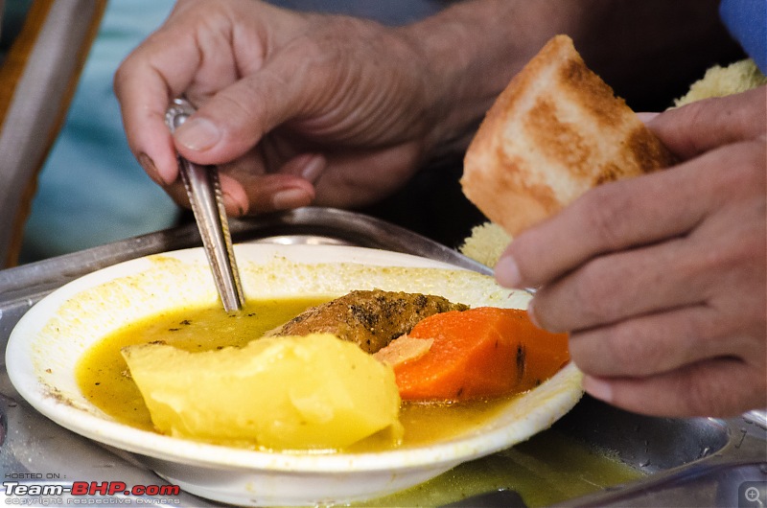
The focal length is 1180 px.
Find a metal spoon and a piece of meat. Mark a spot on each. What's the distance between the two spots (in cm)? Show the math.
Metal spoon: pixel (209, 214), depth ≈ 50.4 cm
Piece of meat: pixel (367, 316), depth ≈ 42.4 cm
Gap across the image ≈ 8.0 cm
Depth gap = 50.4 − 42.4 = 8.0 cm
Distance = √(gap across the image² + depth gap²) = √(8.0² + 8.0²) = 11.3 cm
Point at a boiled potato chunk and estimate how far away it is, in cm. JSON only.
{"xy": [268, 393], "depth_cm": 34.3}
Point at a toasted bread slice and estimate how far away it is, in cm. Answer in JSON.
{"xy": [553, 141], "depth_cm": 35.2}
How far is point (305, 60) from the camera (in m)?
0.613
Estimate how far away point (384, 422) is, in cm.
35.4
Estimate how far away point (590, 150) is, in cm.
35.7
